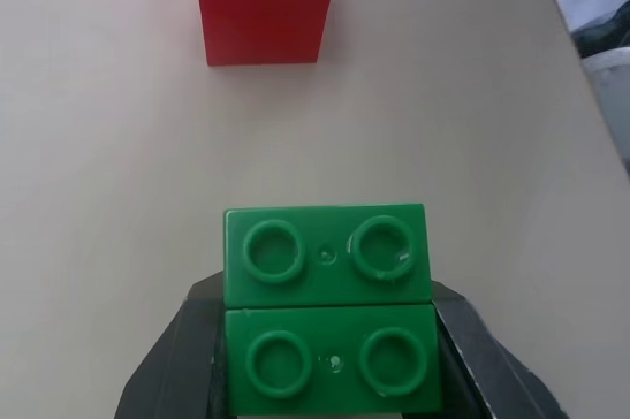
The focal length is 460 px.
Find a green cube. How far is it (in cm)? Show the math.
Location: (344, 254)
Endpoints: (225, 259), (427, 253)
Apparent size = √((427 - 225)² + (259 - 253)²) = 202 px
Physical size ≈ 3.4 cm
Depth = focal length · physical size / apparent size = 460 · 3.4 / 202 = 7.7 cm
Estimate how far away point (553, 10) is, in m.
0.14
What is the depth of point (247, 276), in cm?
7.7
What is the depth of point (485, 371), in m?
0.06
